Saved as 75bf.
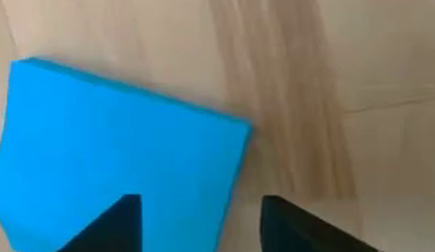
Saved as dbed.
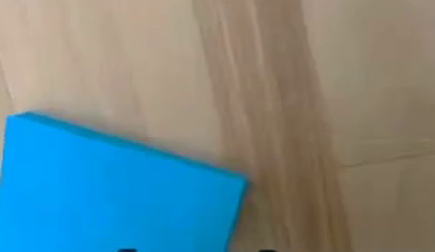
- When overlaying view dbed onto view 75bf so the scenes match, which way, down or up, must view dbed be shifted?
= up
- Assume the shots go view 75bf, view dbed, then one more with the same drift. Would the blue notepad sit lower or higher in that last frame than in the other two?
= lower
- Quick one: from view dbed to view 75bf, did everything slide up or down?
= up
